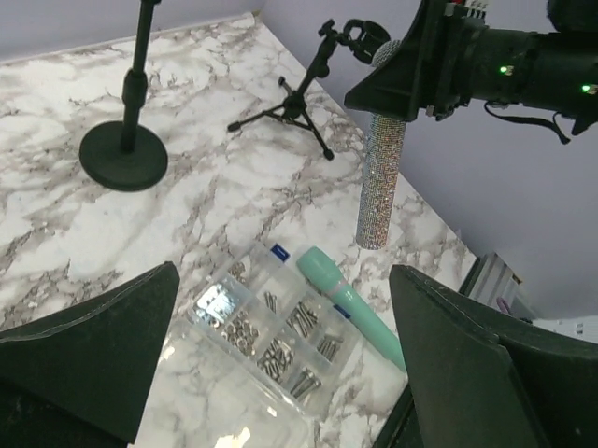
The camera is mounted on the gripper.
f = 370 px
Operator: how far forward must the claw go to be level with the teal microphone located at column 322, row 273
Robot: roughly 20 cm
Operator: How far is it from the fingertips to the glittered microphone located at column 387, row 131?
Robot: roughly 27 cm
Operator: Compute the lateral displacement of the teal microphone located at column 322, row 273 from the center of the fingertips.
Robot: 4 cm to the right
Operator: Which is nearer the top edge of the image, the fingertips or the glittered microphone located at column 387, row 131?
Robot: the glittered microphone located at column 387, row 131
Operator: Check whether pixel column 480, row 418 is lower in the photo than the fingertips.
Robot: yes
